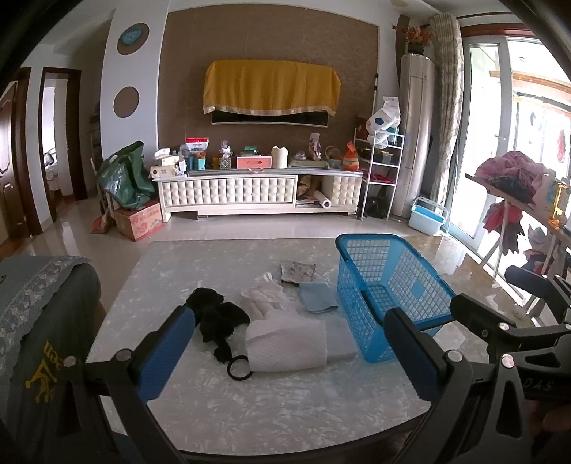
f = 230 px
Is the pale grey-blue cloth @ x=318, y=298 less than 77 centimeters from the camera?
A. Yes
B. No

A

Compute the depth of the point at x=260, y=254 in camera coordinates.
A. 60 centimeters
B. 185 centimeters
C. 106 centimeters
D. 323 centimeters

A

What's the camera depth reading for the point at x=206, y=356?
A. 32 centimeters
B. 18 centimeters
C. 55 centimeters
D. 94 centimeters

A

